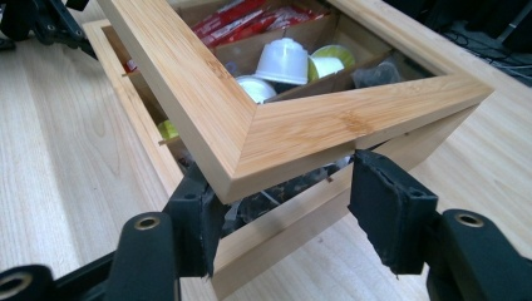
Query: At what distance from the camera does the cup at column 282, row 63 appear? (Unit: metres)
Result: 0.221
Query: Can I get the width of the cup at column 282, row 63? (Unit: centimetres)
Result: 3.8
